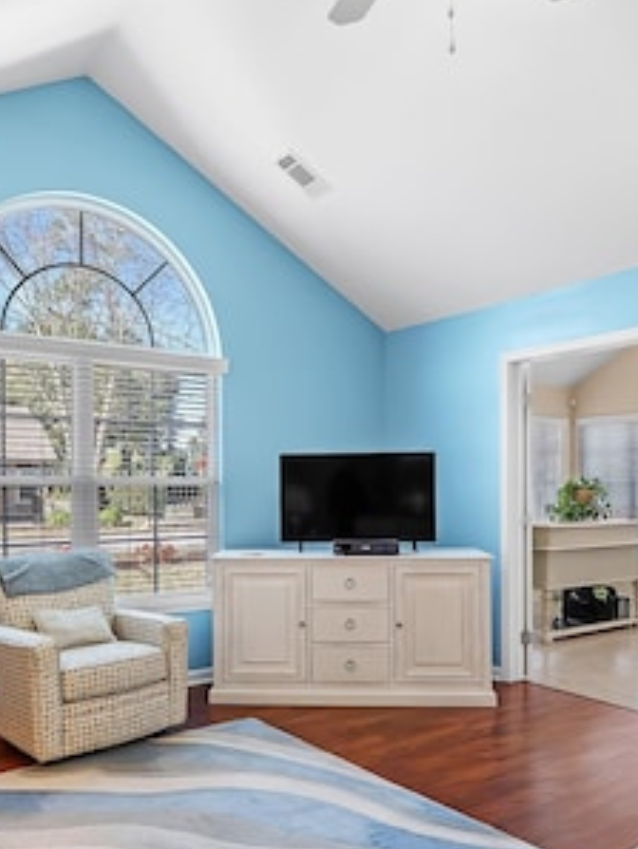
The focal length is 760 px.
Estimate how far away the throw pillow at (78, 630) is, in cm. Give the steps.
Endpoints: (36, 630), (111, 625)
True span ≈ 35.6 cm
Span in the image = √((111 − 36)² + (630 − 625)²) = 75 px
Distance = focal length × true span / span in the image = 760 × 35.6 / 75 = 360.7 cm
